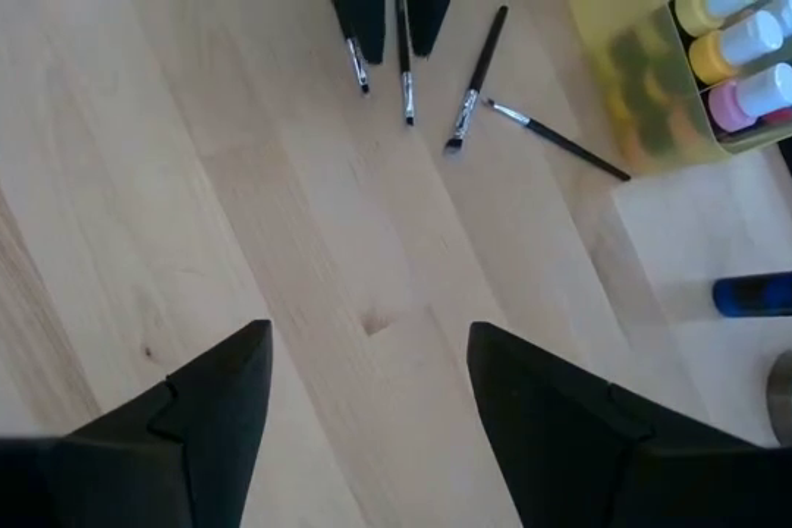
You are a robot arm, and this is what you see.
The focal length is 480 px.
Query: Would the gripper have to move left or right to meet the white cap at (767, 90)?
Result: right
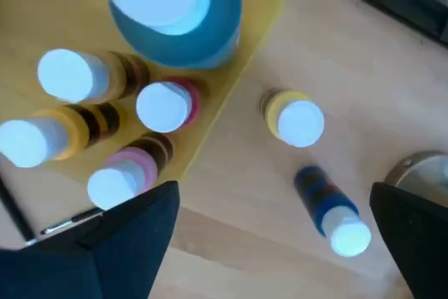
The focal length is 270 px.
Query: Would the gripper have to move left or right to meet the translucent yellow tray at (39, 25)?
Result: left
